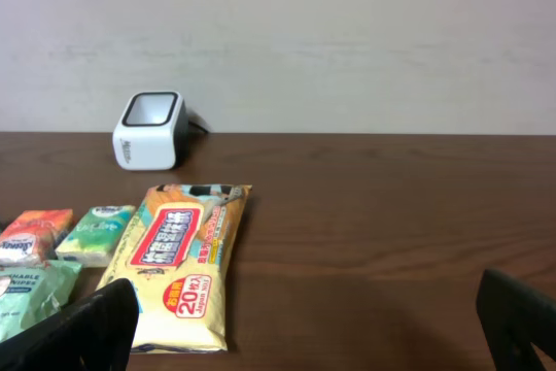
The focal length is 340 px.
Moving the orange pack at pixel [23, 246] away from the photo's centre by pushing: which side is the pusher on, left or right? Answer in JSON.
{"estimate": "right"}
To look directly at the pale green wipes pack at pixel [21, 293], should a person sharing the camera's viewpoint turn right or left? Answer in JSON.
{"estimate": "left"}
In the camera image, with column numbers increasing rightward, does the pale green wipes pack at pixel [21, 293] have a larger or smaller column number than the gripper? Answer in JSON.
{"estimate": "smaller"}
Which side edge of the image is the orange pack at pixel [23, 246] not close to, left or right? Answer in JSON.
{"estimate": "right"}
